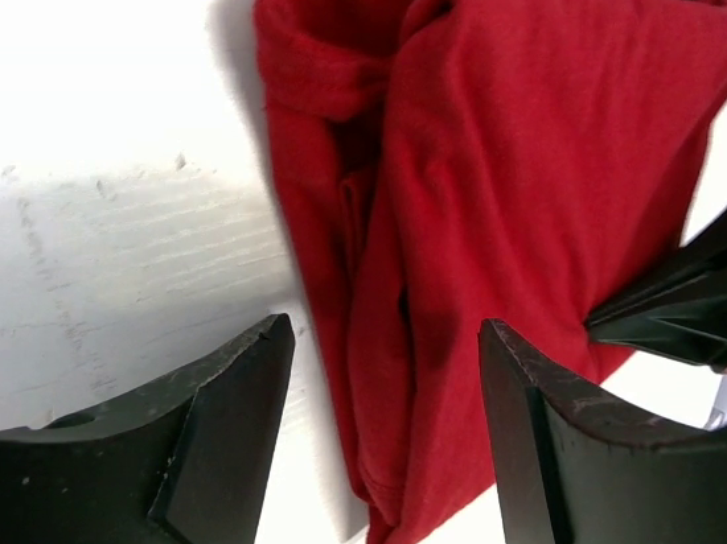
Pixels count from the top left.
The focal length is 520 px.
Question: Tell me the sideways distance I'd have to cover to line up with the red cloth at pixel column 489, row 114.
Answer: 1 inch right or so.

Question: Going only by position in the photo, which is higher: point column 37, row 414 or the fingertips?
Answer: In the photo, the fingertips appear higher than point column 37, row 414.

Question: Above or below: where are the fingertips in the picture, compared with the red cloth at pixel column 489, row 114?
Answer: The fingertips appear below the red cloth at pixel column 489, row 114 in the picture.

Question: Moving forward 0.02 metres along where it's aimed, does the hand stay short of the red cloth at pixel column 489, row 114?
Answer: yes

